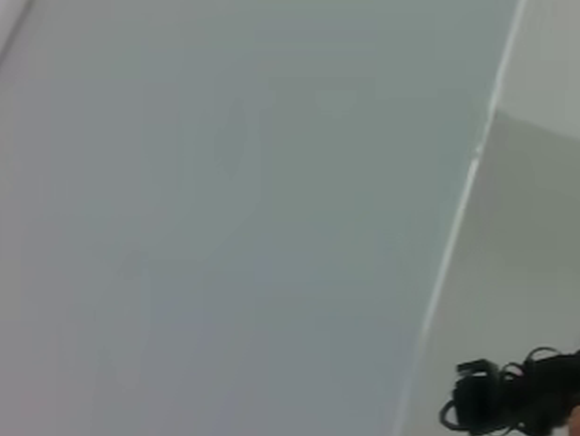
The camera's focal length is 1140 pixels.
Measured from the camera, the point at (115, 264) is 80.6 centimeters away.
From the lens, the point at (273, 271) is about 80.8 centimeters away.
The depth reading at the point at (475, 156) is 83.5 centimeters.
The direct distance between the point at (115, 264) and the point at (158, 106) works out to 12.1 centimeters.
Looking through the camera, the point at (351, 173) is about 83.0 centimeters away.
